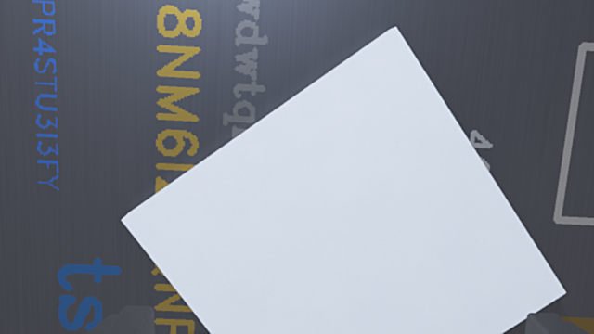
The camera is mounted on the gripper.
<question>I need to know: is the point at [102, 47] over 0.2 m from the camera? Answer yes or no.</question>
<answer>No</answer>
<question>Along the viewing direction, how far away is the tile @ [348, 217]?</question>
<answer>0.156 m</answer>
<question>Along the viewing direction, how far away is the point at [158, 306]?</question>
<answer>0.169 m</answer>
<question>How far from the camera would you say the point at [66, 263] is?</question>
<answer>0.166 m</answer>
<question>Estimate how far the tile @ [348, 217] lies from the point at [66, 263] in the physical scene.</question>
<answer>0.090 m</answer>
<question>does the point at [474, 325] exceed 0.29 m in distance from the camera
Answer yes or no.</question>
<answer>No</answer>
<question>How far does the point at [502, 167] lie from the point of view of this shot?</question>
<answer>0.163 m</answer>
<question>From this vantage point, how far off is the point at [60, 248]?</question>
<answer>0.165 m</answer>
